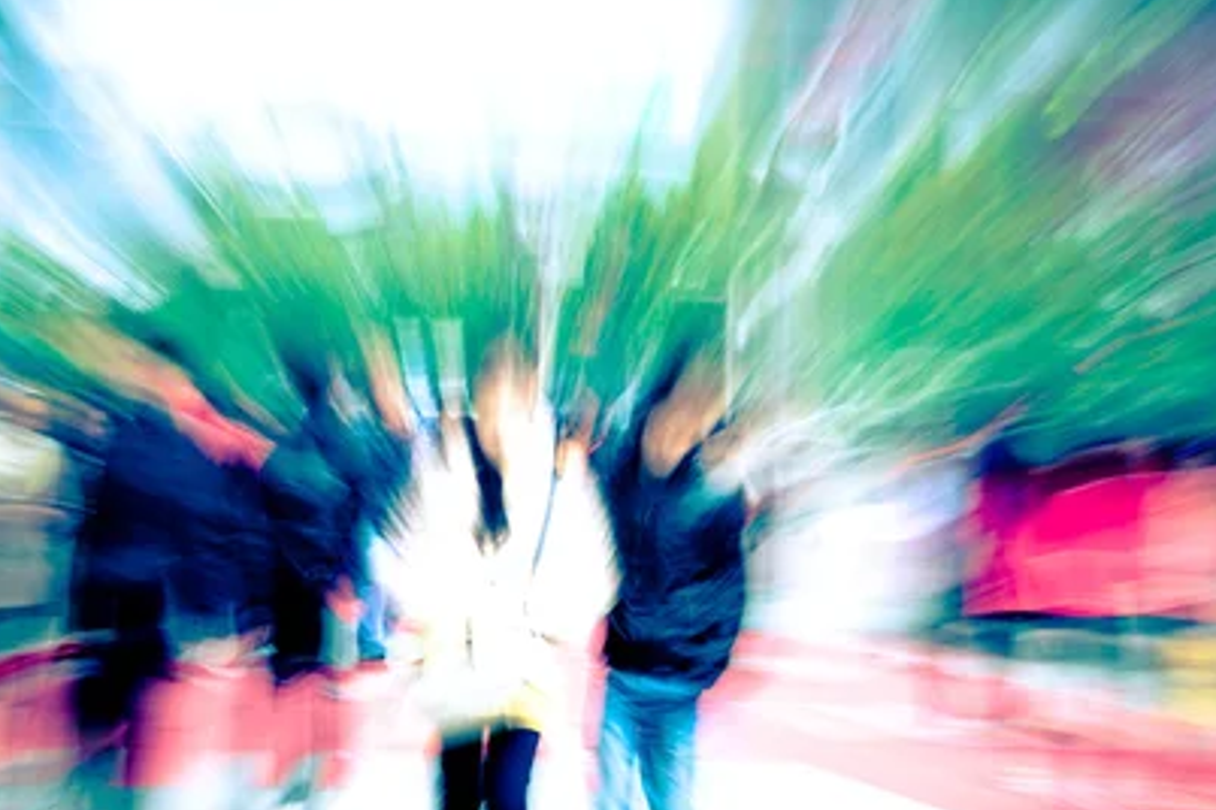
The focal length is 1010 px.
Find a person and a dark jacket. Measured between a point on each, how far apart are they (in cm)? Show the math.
Person: pixel (494, 639), depth ≈ 248.7 cm
Dark jacket: pixel (673, 566), depth ≈ 248.6 cm
Gap in the image plane ≈ 47.3 cm
Depth gap = 248.7 − 248.6 = 0.1 cm
Total distance = √(gap in the image plane² + depth gap²) = √(47.3² + 0.1²) = 47.3 cm
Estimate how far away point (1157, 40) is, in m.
2.245
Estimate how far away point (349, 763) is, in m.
2.545
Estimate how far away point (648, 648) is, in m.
2.484
